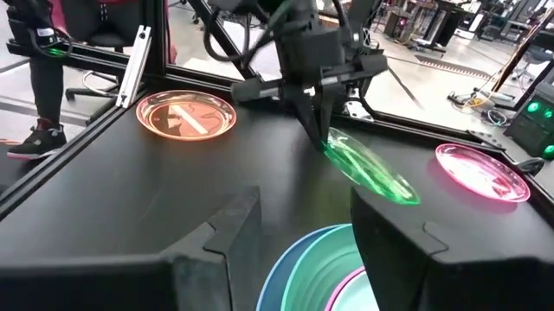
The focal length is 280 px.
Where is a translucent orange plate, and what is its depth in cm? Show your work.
Location: (187, 116)
Edge pixels: (137, 115), (235, 115)
Apparent size = 235 − 137 = 98 px
Actual size ≈ 15.0 cm
Distance from the camera = focal length × actual size / apparent size = 280 × 15.0 / 98 = 42.9 cm
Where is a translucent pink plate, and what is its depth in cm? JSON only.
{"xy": [476, 169], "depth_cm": 51.0}
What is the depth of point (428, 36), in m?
4.637
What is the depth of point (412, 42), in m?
4.711
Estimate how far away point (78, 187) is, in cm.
30.7
